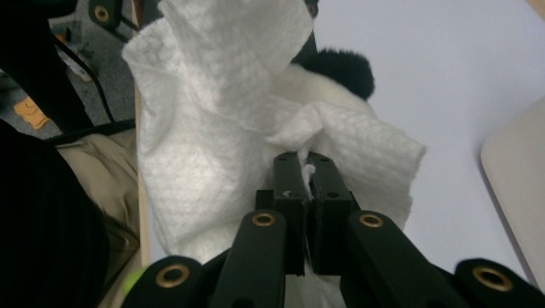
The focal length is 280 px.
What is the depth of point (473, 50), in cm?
33.7
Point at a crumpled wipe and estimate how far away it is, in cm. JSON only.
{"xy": [212, 148], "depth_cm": 10.1}
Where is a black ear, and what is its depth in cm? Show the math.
Location: (341, 71)
Edge pixels: (317, 53), (373, 83)
Apparent size = √((373 − 317)² + (83 − 53)²) = 64 px
Actual size ≈ 7.4 cm
Depth = focal length × actual size / apparent size = 280 × 7.4 / 64 = 32.4 cm
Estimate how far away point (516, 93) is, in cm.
31.1
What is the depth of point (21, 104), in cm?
103.4
